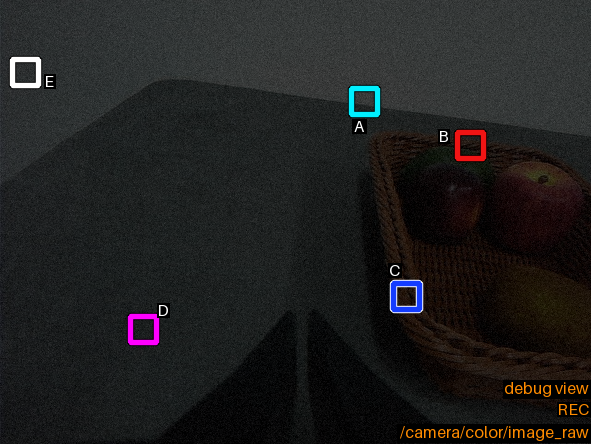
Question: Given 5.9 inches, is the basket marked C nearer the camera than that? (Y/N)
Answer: N

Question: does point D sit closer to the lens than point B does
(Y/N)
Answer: Y

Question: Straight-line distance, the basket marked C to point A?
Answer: About 21 inches.

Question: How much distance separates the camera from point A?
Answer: It's about 27 inches away.

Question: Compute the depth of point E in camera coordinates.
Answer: It's roughly 27 inches from the lens.

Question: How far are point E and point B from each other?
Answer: About 28 inches.

